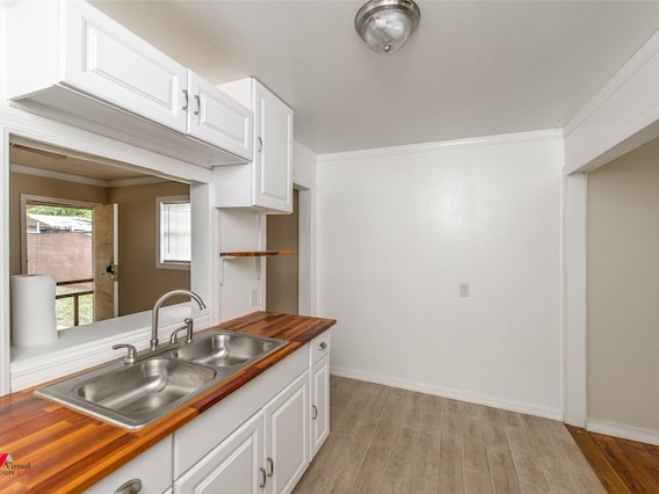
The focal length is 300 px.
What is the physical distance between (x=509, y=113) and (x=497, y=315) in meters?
1.62

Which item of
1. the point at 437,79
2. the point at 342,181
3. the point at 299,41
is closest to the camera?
the point at 299,41

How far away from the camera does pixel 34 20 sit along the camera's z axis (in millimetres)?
971

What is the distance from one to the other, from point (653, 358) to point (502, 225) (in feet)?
4.44

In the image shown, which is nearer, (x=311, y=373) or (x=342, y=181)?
(x=311, y=373)

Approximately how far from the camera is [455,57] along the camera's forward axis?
59.7 inches

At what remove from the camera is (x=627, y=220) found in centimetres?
217

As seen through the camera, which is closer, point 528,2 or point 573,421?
point 528,2

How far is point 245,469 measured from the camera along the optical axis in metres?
1.24

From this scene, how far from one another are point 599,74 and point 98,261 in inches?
204

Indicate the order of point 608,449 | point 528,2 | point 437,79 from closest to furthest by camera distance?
point 528,2
point 437,79
point 608,449

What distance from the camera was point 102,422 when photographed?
2.93ft

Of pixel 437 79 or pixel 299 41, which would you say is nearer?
pixel 299 41

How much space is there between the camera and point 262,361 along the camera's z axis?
1.37m

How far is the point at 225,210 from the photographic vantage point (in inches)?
79.6

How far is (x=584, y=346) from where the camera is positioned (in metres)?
2.26

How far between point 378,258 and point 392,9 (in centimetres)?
212

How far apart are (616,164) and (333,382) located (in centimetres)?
300

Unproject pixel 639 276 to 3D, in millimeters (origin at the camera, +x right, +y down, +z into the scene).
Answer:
(2241, 215, 2136)

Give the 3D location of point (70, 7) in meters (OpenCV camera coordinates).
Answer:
(-0.78, -0.72, 0.92)

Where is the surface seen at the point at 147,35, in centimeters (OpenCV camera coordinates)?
(-84, -98, 140)

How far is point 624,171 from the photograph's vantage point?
217cm

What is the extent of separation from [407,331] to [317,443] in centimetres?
135
